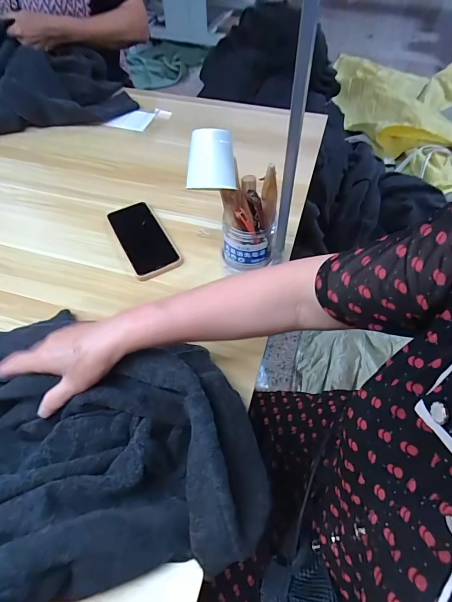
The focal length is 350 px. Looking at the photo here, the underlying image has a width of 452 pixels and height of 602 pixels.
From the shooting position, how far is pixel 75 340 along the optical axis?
1.108 feet

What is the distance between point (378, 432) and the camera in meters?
0.25

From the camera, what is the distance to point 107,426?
361 mm

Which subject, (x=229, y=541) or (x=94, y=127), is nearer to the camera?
(x=229, y=541)

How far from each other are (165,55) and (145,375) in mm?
2595

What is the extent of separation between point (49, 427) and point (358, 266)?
0.34m

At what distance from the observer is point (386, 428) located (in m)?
0.25

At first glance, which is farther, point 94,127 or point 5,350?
point 94,127

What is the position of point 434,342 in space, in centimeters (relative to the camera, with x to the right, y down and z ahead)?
(13.8, 2.8, 23.0)

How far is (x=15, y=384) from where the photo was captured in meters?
0.36

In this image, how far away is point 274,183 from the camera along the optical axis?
387 mm

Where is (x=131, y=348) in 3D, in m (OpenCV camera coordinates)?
(-0.093, 0.047, 0.343)

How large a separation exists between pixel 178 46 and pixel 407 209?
1837mm

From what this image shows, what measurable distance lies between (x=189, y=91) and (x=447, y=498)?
101.62 inches

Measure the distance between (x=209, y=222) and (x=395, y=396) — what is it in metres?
0.44

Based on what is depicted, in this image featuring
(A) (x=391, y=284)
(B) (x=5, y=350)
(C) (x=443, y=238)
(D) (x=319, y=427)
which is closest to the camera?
(C) (x=443, y=238)

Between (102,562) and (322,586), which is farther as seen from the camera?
(322,586)

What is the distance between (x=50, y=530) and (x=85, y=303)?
0.30m

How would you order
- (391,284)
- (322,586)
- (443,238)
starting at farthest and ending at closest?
(322,586) → (391,284) → (443,238)

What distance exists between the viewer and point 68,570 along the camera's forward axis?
0.951 ft

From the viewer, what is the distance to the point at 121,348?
339 mm

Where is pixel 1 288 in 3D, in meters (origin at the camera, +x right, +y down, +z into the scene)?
(-0.343, -0.019, 0.532)

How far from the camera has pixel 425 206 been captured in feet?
4.42
